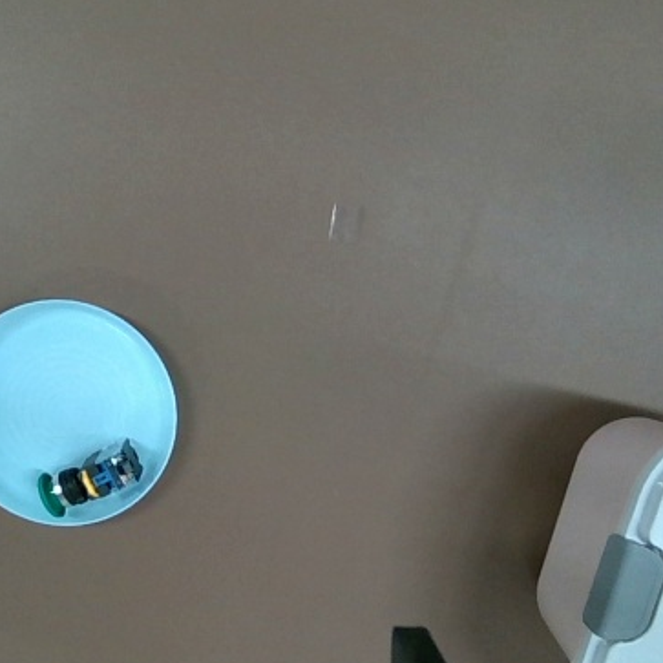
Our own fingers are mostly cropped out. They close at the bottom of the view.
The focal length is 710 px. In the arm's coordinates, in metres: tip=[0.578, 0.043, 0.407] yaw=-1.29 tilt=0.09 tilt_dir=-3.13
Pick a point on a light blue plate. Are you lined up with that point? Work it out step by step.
Light blue plate: pixel (57, 382)
Where the gripper would land: (231, 365)
Gap right in the image ≈ -0.143 m
Gap up in the image ≈ -0.011 m
Image right, in the arm's axes = (cos(yaw), sin(yaw)) = (cos(-1.29), sin(-1.29)) = (0.277, -0.961)
Image up, in the arm's axes = (-sin(yaw), cos(yaw)) = (0.961, 0.277)
Move = gap right · image right + gap up · image up = -0.143 · (0.277, -0.961) + (-0.011) · (0.961, 0.277) = (-0.050, 0.134) m
New position = tip + move = (0.578, 0.043) + (-0.050, 0.134) = (0.528, 0.177) m
Distance to move = √((-0.050)² + 0.134²) = 0.143 m
Lined up (within 0.02 m)? 0.143 ≥ 0.02, so no
